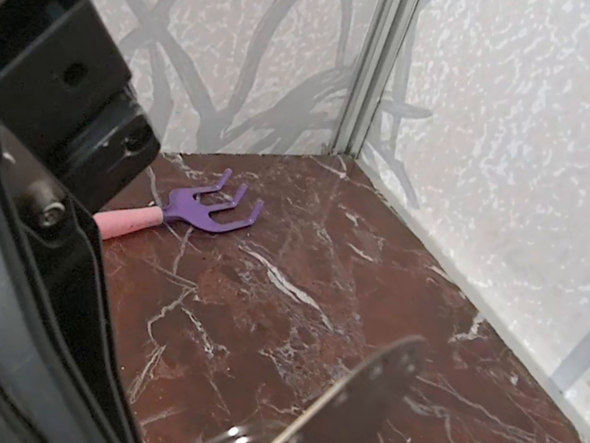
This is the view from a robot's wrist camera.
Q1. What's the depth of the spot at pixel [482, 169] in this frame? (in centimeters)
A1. About 69.9 cm.

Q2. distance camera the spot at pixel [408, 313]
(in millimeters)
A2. Around 604 mm.

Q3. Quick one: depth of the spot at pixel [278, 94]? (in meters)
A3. Looks like 0.808 m.

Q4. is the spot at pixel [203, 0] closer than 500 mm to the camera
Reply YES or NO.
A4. NO

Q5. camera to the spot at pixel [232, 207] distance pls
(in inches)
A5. Close to 25.9 in.

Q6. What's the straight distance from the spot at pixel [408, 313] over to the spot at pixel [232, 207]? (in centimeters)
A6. It comes to 20.4 cm.

